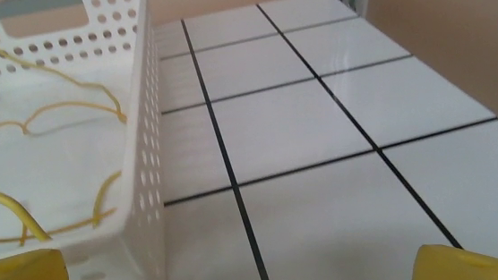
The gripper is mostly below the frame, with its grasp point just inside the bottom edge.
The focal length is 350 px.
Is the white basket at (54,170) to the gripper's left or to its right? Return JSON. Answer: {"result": "left"}
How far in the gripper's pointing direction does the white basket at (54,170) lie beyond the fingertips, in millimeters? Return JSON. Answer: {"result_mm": 152}
